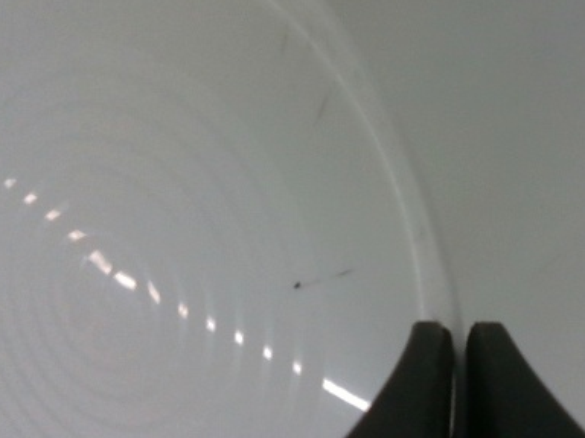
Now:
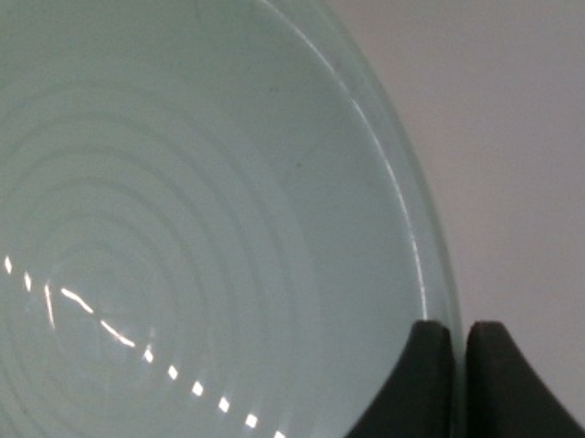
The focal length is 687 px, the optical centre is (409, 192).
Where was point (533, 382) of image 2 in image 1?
on the gripper
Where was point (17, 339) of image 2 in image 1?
out of view
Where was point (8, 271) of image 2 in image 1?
out of view
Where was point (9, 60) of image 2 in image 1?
out of view
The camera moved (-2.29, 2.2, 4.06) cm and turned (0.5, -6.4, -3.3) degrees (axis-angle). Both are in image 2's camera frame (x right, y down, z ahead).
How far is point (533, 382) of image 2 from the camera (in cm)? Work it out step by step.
Same point in image 1: it moves with the camera, so can't triangulate
Depth by eye ≈ 9.3 cm
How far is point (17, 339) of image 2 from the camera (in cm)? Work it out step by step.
Same point in image 1: out of view, so can't triangulate
Depth by eye ≈ 16.7 cm
